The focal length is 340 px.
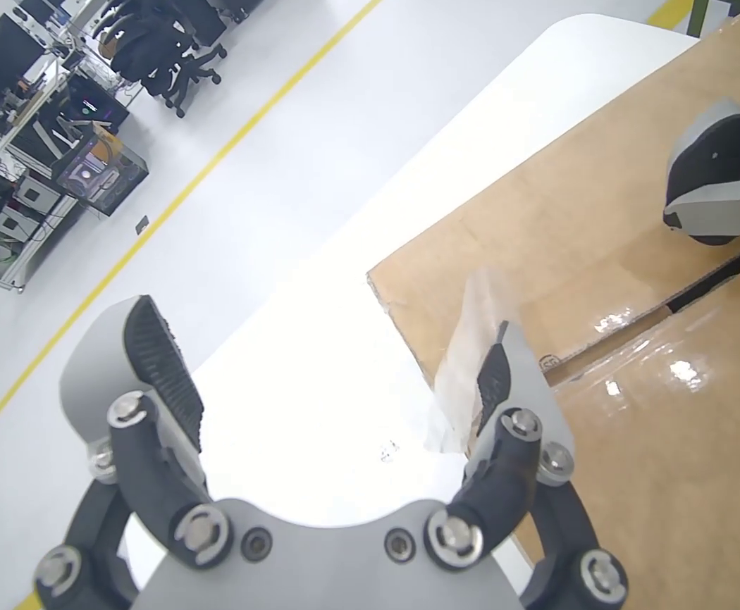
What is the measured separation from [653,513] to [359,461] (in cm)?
26.9

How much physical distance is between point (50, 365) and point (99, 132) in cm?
156.6

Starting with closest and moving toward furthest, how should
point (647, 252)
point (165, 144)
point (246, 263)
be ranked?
point (647, 252), point (246, 263), point (165, 144)

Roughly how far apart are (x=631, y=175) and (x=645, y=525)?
0.575 feet

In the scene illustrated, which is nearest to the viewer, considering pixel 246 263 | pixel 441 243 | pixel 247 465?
pixel 441 243

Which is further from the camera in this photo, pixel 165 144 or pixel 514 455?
pixel 165 144

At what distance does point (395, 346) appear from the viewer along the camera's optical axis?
39.2 centimetres

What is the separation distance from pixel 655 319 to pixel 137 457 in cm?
21.4

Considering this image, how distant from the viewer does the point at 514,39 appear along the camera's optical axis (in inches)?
53.09

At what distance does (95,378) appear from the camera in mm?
70

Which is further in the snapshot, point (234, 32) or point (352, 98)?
point (234, 32)

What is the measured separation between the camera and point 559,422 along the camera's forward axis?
0.090 meters

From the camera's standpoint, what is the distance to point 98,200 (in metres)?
2.157

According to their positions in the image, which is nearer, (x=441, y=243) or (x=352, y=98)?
(x=441, y=243)

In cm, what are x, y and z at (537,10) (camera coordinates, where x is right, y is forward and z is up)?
(68.5, 136.3, 119.5)

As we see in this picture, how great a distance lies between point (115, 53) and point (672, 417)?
3366 millimetres

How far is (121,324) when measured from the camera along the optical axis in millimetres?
77

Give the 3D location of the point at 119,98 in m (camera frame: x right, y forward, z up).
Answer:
(-2.669, 3.209, 2.222)

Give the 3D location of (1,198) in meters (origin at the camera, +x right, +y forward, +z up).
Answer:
(-3.077, 2.330, 0.897)

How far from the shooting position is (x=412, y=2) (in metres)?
1.742

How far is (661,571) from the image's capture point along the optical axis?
0.426 ft

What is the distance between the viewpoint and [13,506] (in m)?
1.464

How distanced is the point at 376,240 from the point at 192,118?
2580 millimetres
